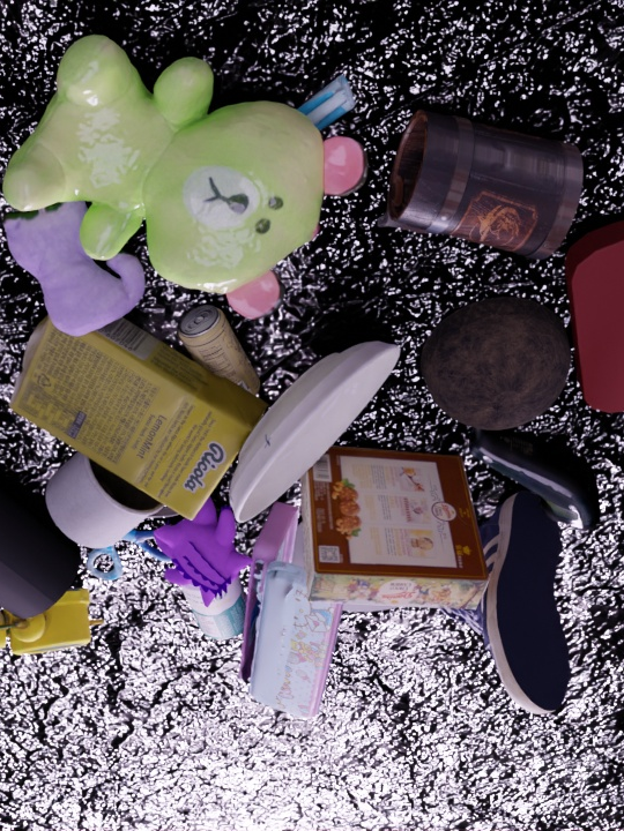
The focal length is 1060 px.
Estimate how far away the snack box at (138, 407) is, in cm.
82.8
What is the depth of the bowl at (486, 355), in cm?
85.0
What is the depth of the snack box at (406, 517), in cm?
90.2
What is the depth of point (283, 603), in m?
0.96
